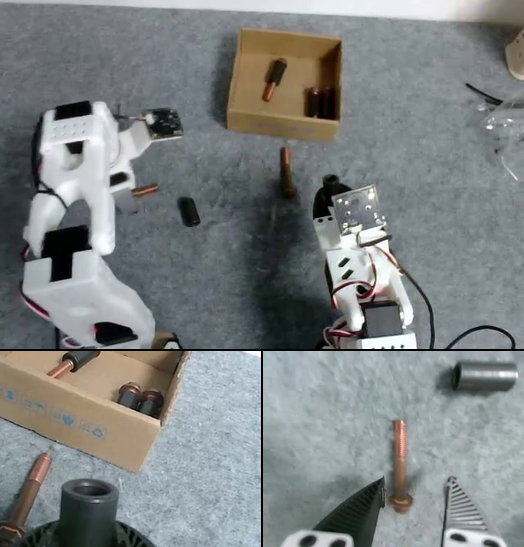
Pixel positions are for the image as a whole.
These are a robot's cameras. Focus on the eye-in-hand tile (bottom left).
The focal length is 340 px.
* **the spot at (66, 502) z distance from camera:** 11.4 centimetres
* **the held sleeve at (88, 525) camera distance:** 11.2 centimetres
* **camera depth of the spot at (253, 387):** 38.2 centimetres
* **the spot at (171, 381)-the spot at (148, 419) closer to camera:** the spot at (148, 419)
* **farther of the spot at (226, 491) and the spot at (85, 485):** the spot at (226, 491)
